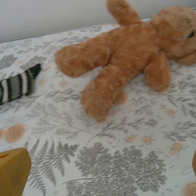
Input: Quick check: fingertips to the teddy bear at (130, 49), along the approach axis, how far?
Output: Roughly 24.9 centimeters.
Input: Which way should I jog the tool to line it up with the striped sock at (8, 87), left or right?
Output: Hmm, left.
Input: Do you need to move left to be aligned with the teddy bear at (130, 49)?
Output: No
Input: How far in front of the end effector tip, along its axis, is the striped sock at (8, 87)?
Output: Roughly 27.6 centimeters ahead of the tips.
